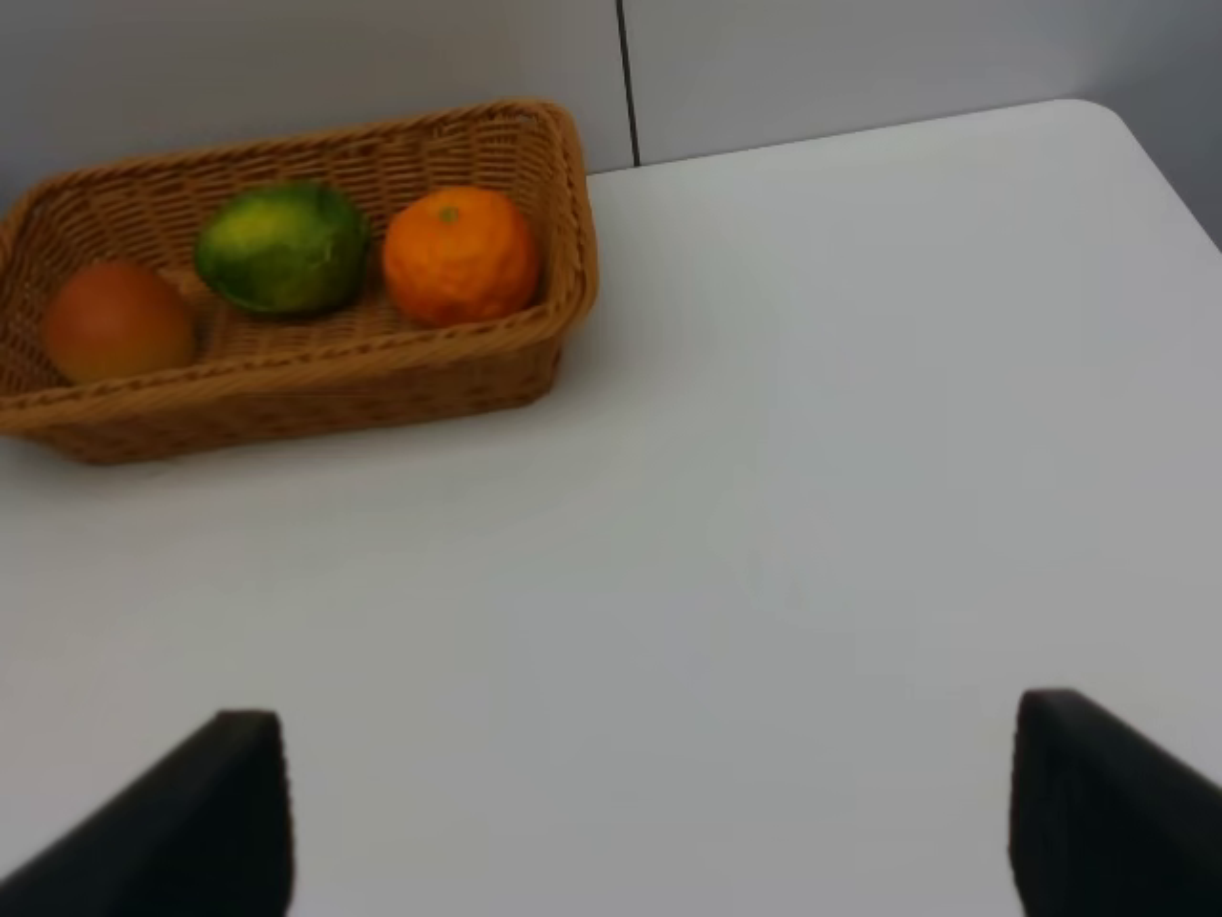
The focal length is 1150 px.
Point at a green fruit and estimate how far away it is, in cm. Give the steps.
Location: (281, 245)
Endpoints: (195, 249), (369, 249)
Span in pixels = 369 − 195 = 174 px
Physical span ≈ 8.4 cm
Distance = focal length × physical span / span in pixels = 1150 × 8.4 / 174 = 55.5 cm
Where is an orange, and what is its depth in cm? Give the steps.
Location: (459, 256)
Endpoints: (382, 260), (541, 250)
Span in pixels = √((541 − 382)² + (260 − 250)²) = 159 px
Physical span ≈ 8.1 cm
Distance = focal length × physical span / span in pixels = 1150 × 8.1 / 159 = 58.6 cm
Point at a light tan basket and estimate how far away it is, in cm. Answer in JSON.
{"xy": [285, 392], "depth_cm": 51.3}
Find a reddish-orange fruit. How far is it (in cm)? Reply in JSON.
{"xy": [119, 319], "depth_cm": 54.0}
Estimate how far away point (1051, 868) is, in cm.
10.9
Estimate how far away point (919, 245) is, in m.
0.608
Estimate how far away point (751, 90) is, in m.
0.670
